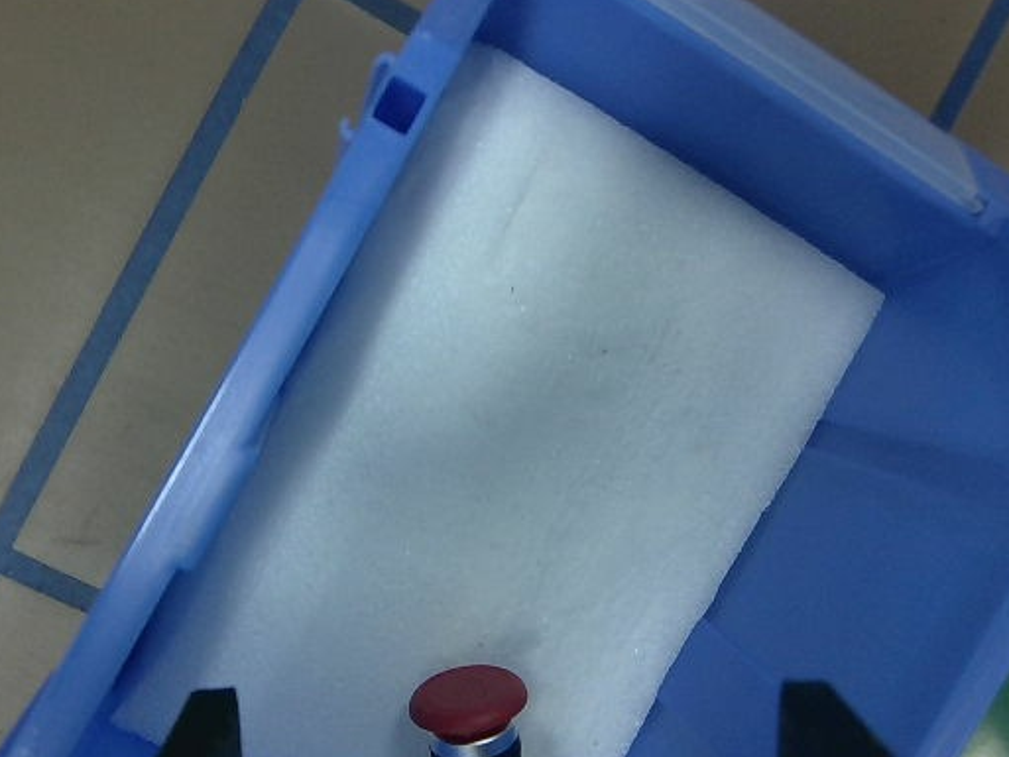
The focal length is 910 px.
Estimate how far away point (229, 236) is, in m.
0.322
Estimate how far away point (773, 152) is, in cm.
29.4
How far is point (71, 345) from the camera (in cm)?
31.9
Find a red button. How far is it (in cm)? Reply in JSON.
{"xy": [463, 704], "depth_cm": 28.8}
